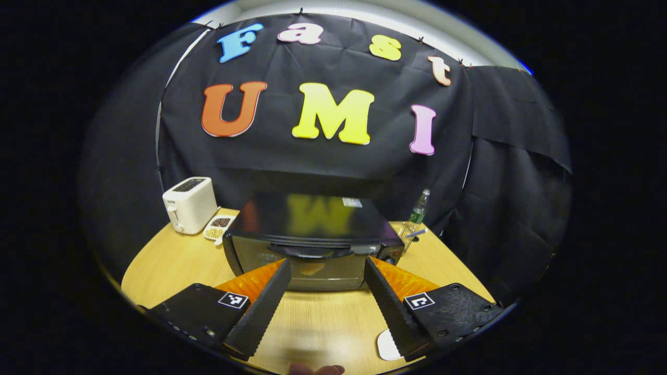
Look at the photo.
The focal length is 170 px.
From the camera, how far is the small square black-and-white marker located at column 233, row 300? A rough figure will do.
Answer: Approximately 6 centimetres.
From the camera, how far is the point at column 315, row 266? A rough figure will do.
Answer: Approximately 26 centimetres.
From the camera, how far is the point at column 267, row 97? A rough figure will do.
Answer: Approximately 53 centimetres.
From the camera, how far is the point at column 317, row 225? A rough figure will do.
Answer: Approximately 28 centimetres.
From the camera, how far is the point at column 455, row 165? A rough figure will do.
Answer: Approximately 75 centimetres.
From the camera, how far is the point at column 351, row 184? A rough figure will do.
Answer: Approximately 71 centimetres.
